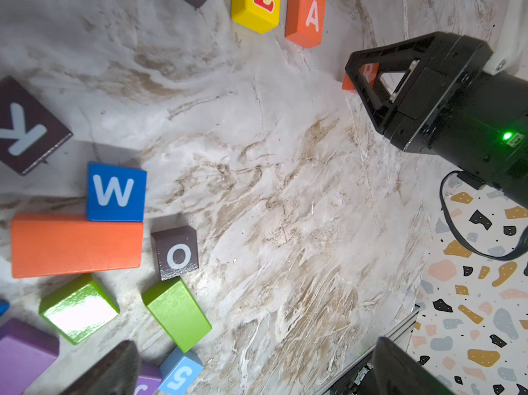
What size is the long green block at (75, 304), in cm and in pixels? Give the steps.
Physical size ≈ 3.2 cm
Opposite edges: (62, 287), (95, 331)
Size in the image = √((95 − 62)² + (331 − 287)²) = 55 px
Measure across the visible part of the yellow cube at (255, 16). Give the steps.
Physical size ≈ 3.3 cm
Opposite edges: (231, 16), (279, 16)
Size in the image = 279 − 231 = 48 px
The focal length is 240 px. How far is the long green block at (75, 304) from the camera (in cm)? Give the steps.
Distance from the camera = focal length × physical size / size in the image = 240 × 3.2 / 55 = 14.0 cm
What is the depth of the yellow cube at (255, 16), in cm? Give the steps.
Distance from the camera = focal length × physical size / size in the image = 240 × 3.3 / 48 = 16.5 cm
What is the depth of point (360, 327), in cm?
44.3
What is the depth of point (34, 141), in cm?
11.1
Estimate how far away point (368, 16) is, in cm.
24.9
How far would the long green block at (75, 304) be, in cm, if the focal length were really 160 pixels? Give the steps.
Distance from the camera = focal length × physical size / size in the image = 160 × 3.2 / 55 = 9.3 cm
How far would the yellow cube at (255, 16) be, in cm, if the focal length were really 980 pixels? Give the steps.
Distance from the camera = focal length × physical size / size in the image = 980 × 3.3 / 48 = 67.4 cm
